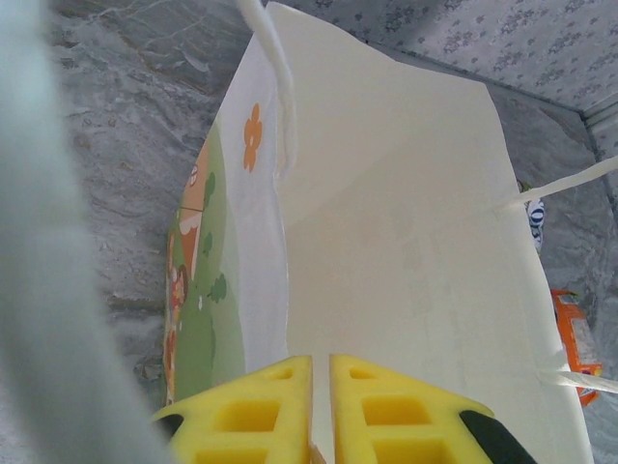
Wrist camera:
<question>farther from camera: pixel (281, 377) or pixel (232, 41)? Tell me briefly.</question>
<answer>I think pixel (232, 41).</answer>
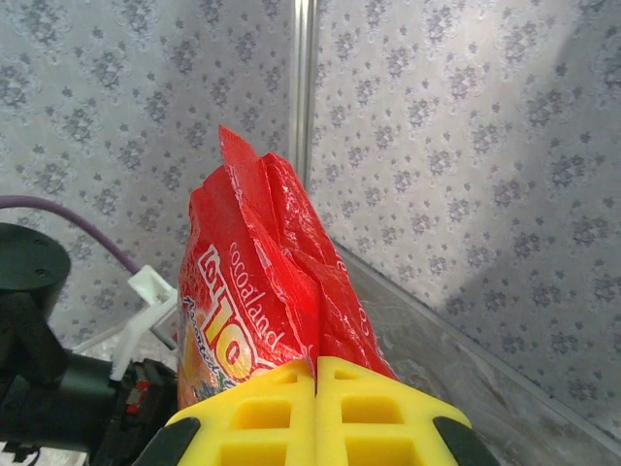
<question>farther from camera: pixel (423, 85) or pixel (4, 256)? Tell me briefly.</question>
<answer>I think pixel (423, 85).</answer>
